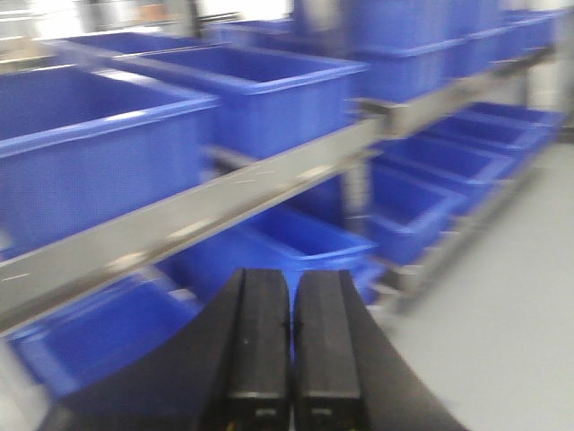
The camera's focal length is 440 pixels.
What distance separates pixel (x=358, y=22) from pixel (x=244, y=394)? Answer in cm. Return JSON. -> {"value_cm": 122.2}
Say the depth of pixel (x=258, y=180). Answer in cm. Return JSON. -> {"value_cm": 88.2}
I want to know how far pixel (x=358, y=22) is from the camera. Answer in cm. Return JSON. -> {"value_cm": 117.5}
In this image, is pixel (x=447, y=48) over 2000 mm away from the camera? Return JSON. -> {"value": false}
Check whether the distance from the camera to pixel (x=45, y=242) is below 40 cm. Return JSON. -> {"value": false}
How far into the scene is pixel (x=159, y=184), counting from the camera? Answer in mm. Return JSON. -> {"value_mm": 730}
